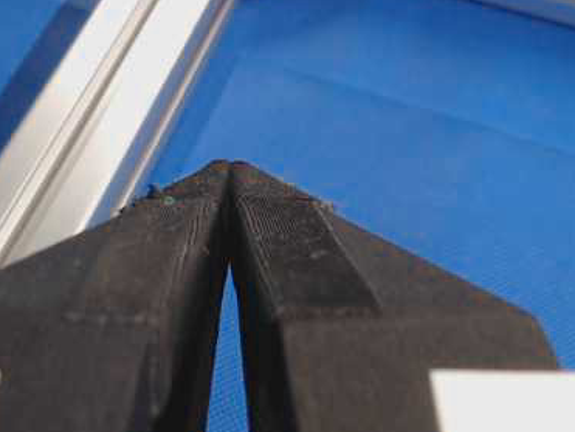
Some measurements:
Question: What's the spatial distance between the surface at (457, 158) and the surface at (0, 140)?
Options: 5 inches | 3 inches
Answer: 5 inches

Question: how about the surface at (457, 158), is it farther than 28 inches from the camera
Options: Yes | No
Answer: No

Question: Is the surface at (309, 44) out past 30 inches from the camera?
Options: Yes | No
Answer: No

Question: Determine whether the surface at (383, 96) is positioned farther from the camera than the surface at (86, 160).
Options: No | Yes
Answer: Yes

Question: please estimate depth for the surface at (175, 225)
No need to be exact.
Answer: 4 inches

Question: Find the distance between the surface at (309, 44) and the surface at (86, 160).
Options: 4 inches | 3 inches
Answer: 4 inches

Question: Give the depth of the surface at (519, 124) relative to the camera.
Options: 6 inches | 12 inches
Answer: 12 inches

